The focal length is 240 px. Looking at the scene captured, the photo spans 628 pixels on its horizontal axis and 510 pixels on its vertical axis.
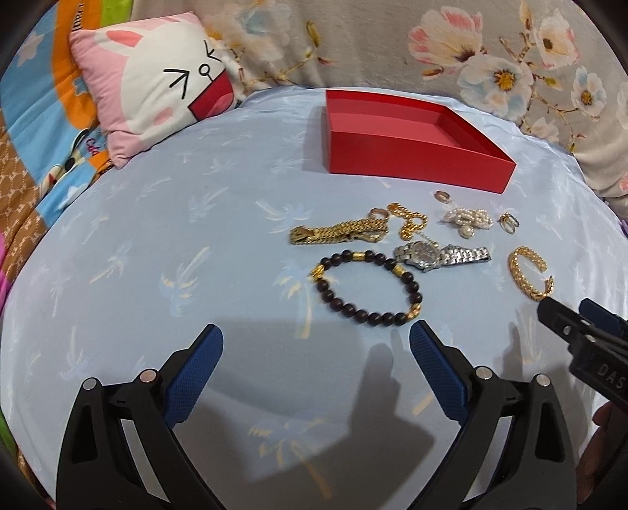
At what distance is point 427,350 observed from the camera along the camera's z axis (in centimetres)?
9.0

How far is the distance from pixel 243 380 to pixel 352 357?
0.198ft

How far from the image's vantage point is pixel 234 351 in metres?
0.123

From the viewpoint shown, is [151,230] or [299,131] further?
[299,131]

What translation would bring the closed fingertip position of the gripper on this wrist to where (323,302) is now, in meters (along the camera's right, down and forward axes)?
(0.006, -0.006, 0.015)

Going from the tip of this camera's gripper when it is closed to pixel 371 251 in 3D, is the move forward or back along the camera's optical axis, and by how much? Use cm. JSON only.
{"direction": "forward", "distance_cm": 3.5}

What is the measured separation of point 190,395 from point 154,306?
93 millimetres

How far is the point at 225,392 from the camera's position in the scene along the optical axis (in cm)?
10.7

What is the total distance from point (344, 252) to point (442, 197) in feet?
0.473

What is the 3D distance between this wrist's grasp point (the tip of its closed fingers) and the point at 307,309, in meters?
0.013

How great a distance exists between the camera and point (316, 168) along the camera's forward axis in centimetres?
25.3

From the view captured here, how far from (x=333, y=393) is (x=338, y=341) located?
3.0cm

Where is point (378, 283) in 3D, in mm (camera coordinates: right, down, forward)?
(42, 19, 155)

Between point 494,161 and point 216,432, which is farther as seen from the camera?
point 494,161

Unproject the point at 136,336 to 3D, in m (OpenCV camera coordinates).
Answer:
(-0.118, 0.054, 0.122)

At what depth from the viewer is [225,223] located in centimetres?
19.1

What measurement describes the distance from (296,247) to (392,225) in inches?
3.23

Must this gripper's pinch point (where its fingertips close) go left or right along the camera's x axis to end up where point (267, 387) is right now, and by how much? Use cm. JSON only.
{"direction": "left", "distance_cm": 2.4}

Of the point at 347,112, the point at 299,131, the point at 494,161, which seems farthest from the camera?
the point at 347,112

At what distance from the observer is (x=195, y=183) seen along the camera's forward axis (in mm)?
237

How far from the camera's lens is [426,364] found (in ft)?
0.296

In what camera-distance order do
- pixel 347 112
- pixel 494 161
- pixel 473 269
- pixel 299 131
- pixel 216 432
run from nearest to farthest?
pixel 216 432
pixel 473 269
pixel 494 161
pixel 299 131
pixel 347 112

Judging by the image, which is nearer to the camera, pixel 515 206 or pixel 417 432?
pixel 417 432

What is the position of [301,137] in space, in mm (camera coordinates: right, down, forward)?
(-19, -168, 316)

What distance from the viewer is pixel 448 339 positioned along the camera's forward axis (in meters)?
0.126

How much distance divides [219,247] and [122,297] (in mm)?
91

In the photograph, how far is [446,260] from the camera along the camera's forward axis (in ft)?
0.534
